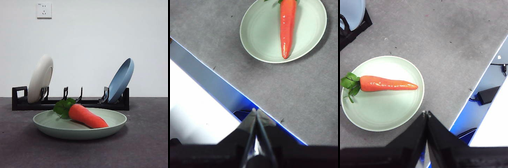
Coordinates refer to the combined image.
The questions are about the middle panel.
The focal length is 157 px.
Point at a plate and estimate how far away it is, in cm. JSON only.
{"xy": [262, 31], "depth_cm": 40.1}
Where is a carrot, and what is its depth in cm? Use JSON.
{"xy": [287, 28], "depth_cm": 34.8}
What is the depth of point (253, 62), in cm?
38.4
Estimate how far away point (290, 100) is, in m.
0.33
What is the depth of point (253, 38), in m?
0.40
